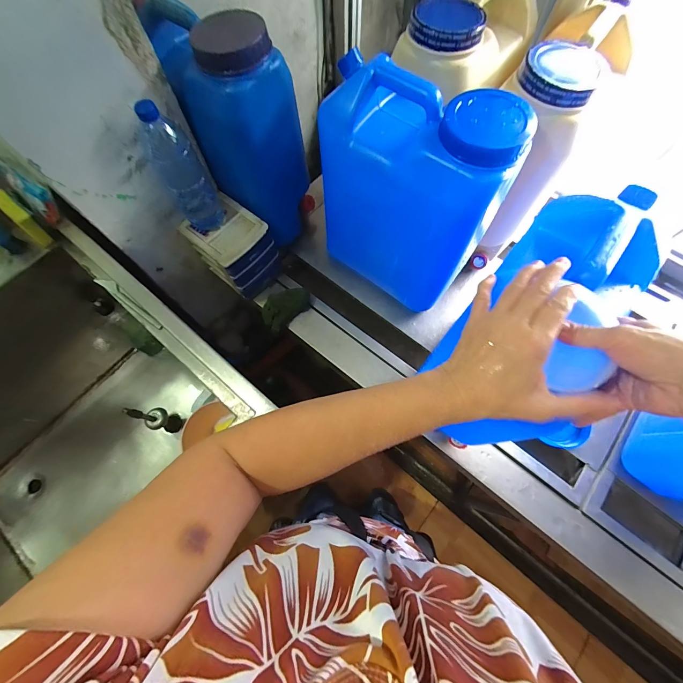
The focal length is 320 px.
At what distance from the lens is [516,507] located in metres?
0.652

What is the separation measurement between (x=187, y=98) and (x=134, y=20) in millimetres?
123

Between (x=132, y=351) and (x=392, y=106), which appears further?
(x=132, y=351)

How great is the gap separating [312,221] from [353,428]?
2.638ft

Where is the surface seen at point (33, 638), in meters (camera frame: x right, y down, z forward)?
(-0.120, 0.116, 0.125)

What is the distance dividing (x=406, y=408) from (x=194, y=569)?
0.183m

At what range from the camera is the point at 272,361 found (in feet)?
4.141

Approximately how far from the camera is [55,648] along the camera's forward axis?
124 mm

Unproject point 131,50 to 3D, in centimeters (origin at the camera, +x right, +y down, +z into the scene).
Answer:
(-31.6, -43.7, 47.8)

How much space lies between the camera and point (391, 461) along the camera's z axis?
51.71 inches

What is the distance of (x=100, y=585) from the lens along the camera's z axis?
0.516 ft

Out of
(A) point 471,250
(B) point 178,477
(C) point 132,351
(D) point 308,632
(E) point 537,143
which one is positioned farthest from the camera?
(C) point 132,351

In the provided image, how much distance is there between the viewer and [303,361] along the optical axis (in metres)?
1.293

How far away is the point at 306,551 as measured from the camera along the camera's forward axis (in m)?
0.232

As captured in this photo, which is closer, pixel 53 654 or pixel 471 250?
pixel 53 654

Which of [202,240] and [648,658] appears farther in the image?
[648,658]

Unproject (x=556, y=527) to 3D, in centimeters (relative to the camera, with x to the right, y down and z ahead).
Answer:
(43.9, 38.0, 65.0)

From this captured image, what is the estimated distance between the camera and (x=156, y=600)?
160 millimetres

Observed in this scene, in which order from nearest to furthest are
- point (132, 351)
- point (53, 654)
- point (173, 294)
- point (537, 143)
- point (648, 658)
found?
point (53, 654), point (537, 143), point (173, 294), point (132, 351), point (648, 658)

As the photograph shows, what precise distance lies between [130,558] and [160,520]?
2.4 cm

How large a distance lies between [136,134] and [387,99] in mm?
433

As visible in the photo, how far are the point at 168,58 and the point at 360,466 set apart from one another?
1.303 meters

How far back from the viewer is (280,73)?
560mm
